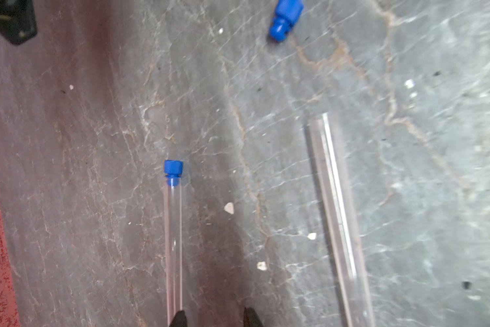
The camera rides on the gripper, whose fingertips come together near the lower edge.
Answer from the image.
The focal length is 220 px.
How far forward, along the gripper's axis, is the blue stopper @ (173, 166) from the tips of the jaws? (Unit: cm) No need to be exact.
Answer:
The blue stopper @ (173, 166) is 12cm ahead.
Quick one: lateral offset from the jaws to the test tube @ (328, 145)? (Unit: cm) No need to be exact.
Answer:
Estimate: 7cm right.
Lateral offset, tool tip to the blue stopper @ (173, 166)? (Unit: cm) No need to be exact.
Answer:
I'd say 4cm left.
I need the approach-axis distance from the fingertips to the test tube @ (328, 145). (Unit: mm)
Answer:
Around 76mm forward.
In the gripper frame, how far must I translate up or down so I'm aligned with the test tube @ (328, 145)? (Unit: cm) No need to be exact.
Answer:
You'd move 5cm up.
